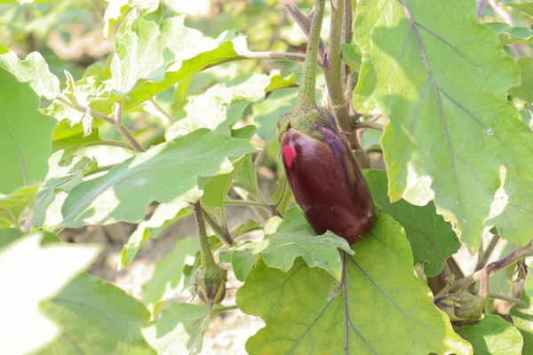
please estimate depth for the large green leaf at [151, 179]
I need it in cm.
61.2
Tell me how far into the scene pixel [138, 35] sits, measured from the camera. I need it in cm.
70.0
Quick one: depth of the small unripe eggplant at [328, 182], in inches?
26.7
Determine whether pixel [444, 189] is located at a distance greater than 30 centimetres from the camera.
Yes.
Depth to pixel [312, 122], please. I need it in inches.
26.9
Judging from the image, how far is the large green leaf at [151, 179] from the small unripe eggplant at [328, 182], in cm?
13.5
